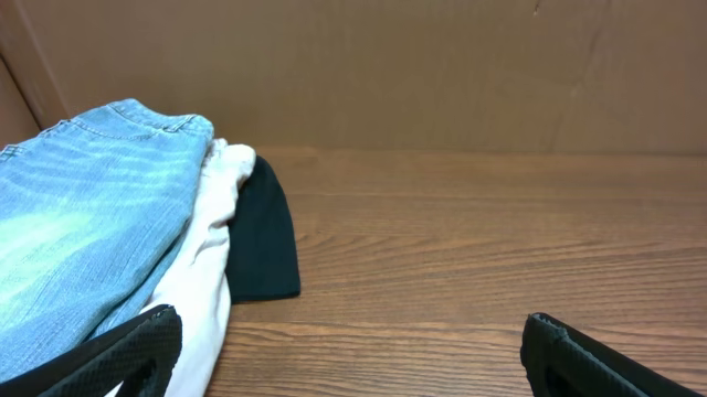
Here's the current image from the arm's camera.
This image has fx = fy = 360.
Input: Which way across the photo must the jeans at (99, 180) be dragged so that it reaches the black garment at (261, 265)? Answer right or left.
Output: Right.
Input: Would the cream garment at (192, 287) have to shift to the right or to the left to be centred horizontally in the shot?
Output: Right.
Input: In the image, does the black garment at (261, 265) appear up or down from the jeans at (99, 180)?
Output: Down.
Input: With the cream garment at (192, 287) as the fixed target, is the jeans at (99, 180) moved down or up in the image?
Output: Down.
